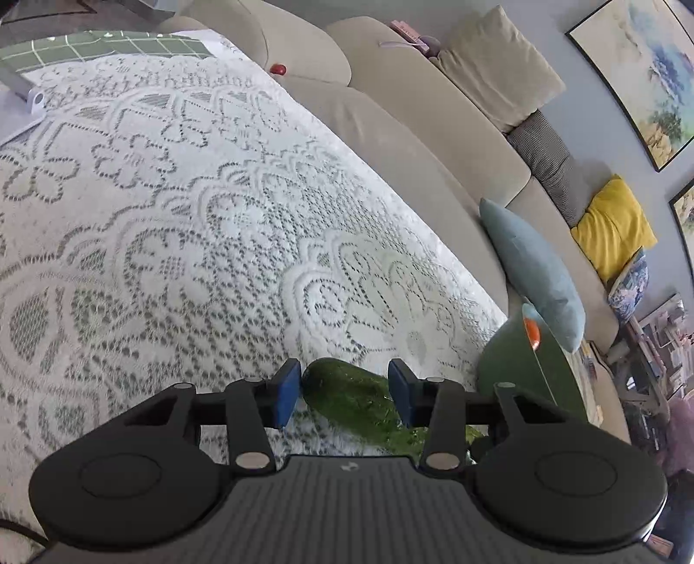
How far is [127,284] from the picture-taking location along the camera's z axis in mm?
138

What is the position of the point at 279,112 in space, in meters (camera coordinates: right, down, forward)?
(-0.094, -0.243, 0.390)

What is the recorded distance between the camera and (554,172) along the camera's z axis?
1078mm

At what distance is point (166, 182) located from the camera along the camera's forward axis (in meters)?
0.191

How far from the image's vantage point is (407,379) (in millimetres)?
119

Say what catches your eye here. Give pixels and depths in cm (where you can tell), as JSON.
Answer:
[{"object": "green checked cloth", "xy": [109, 48]}, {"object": "beige sofa", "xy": [412, 143]}, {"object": "cucumber", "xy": [351, 397], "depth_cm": 14.8}, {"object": "white lace cloth", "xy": [174, 217]}]

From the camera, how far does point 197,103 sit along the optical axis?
270 millimetres

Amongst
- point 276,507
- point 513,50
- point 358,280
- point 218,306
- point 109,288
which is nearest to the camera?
point 276,507

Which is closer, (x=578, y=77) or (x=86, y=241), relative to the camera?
(x=86, y=241)

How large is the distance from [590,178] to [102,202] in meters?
1.667

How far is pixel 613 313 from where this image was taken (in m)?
1.214

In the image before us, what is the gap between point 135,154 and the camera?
0.598 ft

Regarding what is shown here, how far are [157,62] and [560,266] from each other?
3.144ft

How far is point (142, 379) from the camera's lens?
4.74 inches

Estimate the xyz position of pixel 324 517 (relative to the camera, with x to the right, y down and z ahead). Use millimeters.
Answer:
(-4, 39, 46)

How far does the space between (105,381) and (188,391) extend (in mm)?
59

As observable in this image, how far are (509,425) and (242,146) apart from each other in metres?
0.307

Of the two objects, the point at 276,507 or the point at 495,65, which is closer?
the point at 276,507
